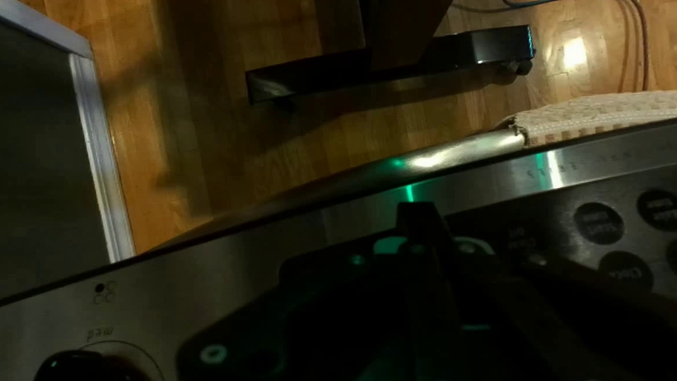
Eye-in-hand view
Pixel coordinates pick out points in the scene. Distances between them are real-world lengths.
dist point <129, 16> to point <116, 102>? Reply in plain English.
Point <129, 16> and point <116, 102> are 211 mm apart.

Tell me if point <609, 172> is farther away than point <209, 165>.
No

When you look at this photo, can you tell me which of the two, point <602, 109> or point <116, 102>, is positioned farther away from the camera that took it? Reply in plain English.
Comparing point <602, 109> with point <116, 102>, the object at greater depth is point <116, 102>.

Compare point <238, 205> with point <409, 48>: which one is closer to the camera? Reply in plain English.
Comparing point <238, 205> and point <409, 48>, the smaller distance from the camera belongs to point <409, 48>.

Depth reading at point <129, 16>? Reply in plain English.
Measured from the camera, point <129, 16> is 1032 mm away.

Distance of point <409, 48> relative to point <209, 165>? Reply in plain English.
Point <209, 165> and point <409, 48> are 566 mm apart.

